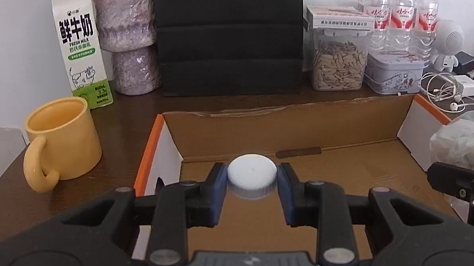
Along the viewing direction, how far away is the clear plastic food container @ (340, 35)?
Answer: 47.7 cm
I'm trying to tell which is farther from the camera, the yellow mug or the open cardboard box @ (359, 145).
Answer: the open cardboard box
